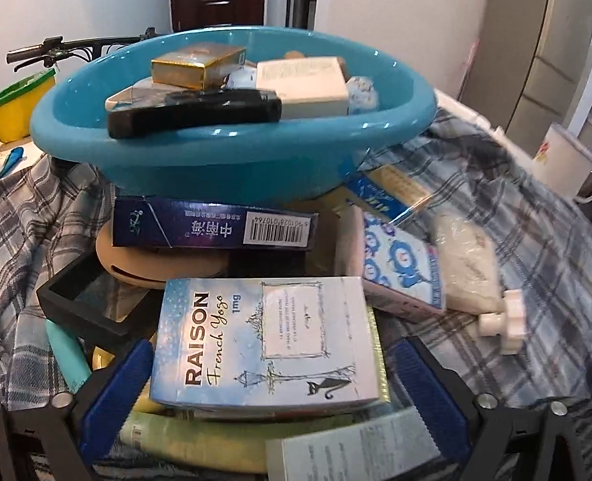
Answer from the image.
Which sits further from the lens, the surface at (x=71, y=353) or the surface at (x=129, y=28)?
The surface at (x=129, y=28) is more distant.
Give the depth of the surface at (x=107, y=471) relative to the camera. Answer in cm.
7.3cm from the camera.
Tell me how far into the scene the teal plastic basin seen at (x=228, y=146) sits, measured from the camera. Answer in cm.
Its depth is about 10.6cm.
What's the camera's distance to the surface at (x=190, y=181) in cm?
The surface at (x=190, y=181) sits about 15.3cm away.
depth from camera for the surface at (x=310, y=248)
Answer in cm.
Its depth is about 15.1cm.
The surface at (x=351, y=125) vs the surface at (x=155, y=122): is the first one nearer the camera?
No.
